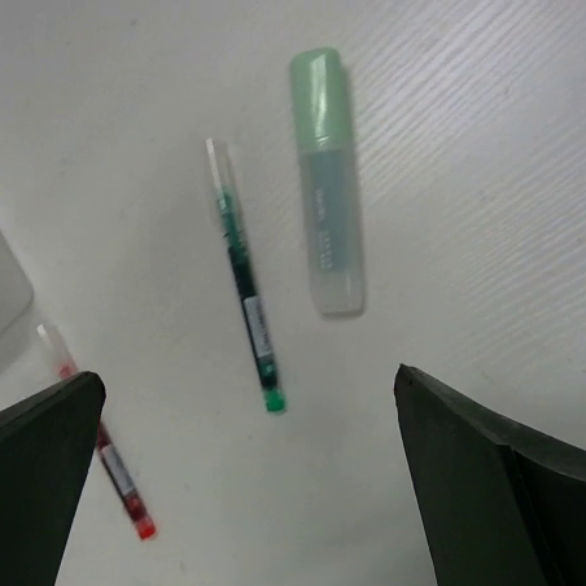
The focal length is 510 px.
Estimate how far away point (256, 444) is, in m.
0.269
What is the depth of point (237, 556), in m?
0.280
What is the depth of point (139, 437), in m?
0.297
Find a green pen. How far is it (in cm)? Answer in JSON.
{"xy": [248, 297], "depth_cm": 25.7}
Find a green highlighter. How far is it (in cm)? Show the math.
Position in the image: (324, 183)
Endpoints: (315, 49), (342, 316)
Span in the image = sqrt((342 - 315)^2 + (316 - 49)^2) = 268 px
Real span ≈ 12.4 cm
Distance from the camera = focal length * real span / span in the image = 510 * 12.4 / 268 = 23.6 cm
